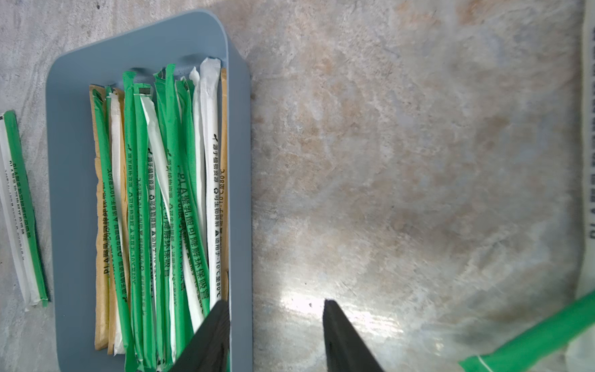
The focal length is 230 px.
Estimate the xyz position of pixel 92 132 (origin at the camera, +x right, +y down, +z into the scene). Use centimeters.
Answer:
(-20.2, -4.9, 20.7)

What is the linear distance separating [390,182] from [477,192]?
0.141 ft

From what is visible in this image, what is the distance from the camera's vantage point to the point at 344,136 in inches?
5.91

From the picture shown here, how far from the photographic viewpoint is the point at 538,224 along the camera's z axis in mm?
125

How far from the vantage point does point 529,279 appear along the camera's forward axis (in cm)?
12.7

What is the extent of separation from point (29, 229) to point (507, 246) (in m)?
0.47

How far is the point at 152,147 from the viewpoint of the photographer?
168 mm

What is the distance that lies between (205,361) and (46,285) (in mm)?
354

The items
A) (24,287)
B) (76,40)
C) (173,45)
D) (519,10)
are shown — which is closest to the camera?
(519,10)

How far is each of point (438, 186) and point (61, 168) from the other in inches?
11.71

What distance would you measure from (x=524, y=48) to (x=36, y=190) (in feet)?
1.53

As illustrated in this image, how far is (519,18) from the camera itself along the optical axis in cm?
12.3

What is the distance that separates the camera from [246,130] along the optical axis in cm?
15.6

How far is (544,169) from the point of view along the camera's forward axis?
0.12 metres

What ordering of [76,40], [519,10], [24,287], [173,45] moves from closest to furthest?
[519,10], [173,45], [76,40], [24,287]

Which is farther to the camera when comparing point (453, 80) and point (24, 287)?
point (24, 287)

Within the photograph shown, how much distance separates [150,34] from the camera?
0.486 feet

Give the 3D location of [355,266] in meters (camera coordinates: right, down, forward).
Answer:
(0.037, 0.049, 0.151)

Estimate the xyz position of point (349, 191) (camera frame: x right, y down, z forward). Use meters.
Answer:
(0.033, 0.003, 0.150)

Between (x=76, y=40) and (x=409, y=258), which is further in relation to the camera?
(x=76, y=40)

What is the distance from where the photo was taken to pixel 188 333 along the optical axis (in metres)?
0.17

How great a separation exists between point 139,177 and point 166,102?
0.06 m

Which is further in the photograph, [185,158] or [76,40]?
[76,40]
